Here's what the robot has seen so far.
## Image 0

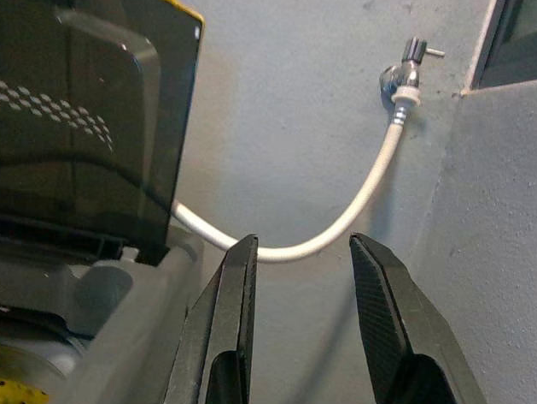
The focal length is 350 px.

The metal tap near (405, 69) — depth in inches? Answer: 16 inches
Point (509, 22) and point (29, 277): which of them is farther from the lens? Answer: point (509, 22)
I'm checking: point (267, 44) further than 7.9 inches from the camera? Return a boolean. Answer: true
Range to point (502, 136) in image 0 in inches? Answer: 15 inches
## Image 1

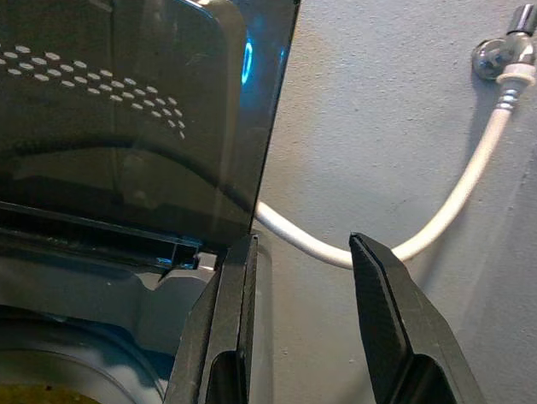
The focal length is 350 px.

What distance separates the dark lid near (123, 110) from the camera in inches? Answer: 11 inches
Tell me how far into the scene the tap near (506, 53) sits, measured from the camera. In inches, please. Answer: 14 inches
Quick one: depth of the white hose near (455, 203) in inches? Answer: 13 inches
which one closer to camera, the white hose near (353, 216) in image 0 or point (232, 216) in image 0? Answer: the white hose near (353, 216) in image 0
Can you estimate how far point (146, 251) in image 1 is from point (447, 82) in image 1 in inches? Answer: 15 inches
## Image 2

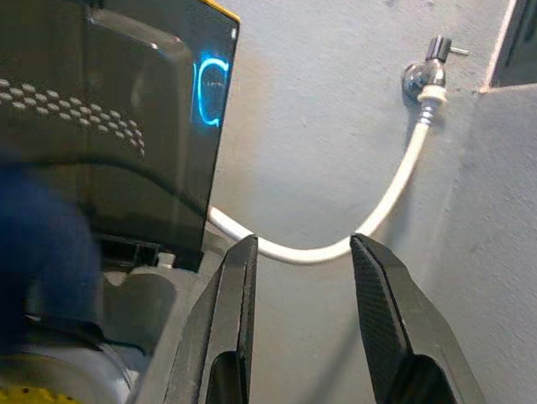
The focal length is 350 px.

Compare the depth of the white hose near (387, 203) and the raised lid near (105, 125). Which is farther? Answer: the white hose
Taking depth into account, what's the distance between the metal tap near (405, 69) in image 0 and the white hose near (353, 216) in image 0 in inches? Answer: 7 inches
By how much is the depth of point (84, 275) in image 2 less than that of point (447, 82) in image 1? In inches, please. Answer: 3 inches
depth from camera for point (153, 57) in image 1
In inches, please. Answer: 10 inches
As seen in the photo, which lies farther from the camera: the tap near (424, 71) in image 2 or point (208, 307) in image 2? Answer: the tap near (424, 71) in image 2
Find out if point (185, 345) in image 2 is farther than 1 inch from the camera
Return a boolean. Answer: true
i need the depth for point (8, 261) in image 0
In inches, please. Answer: 14 inches
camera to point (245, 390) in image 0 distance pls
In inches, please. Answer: 3 inches
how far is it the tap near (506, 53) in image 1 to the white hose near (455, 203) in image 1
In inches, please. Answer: 6 inches
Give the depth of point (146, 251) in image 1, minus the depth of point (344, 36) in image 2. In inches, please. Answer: -5 inches
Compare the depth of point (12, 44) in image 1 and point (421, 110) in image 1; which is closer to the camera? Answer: point (12, 44) in image 1
